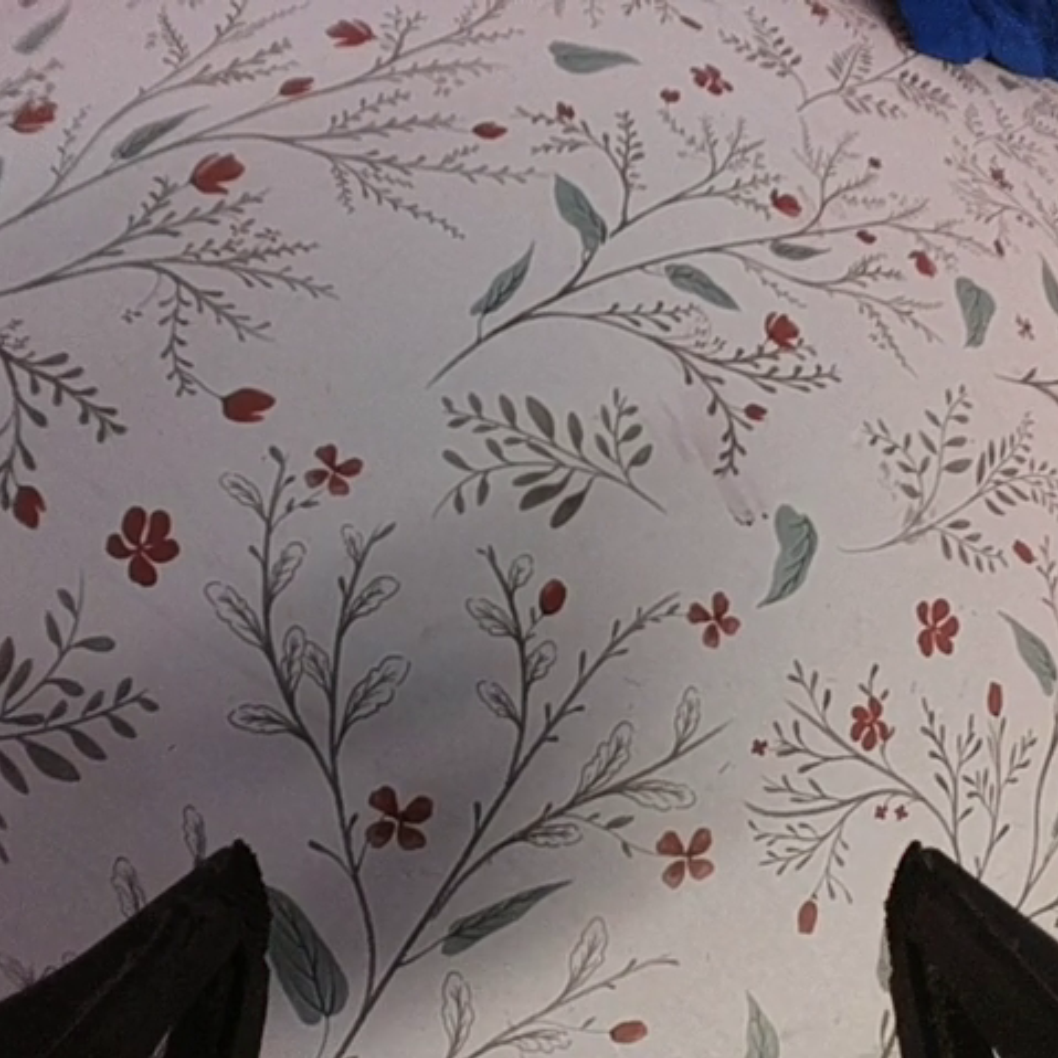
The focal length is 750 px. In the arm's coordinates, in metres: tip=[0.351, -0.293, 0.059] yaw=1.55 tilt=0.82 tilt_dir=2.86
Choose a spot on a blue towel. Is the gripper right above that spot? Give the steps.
Blue towel: at (1021, 34)
Going straight down, the gripper lands at: (508, 858)
Error right in the picture: about 0.247 m
Error up in the picture: about 0.353 m
Picture right, in the arm's axes = (cos(yaw), sin(yaw)) = (cos(1.55), sin(1.55)) = (0.021, 1.000)
Picture up, in the arm's axes = (-sin(yaw), cos(yaw)) = (-1.000, 0.021)
Move = error right * picture right + error up * picture up = 0.247 * (0.021, 1.000) + 0.353 * (-1.000, 0.021) = (-0.348, 0.254) m
New position = tip + move = (0.351, -0.293) + (-0.348, 0.254) = (0.003, -0.039) m
Length of the move = sqrt((-0.348)^2 + 0.254^2) = 0.431 m
Lined up (within 0.02 m)? 0.431 >= 0.02, so no
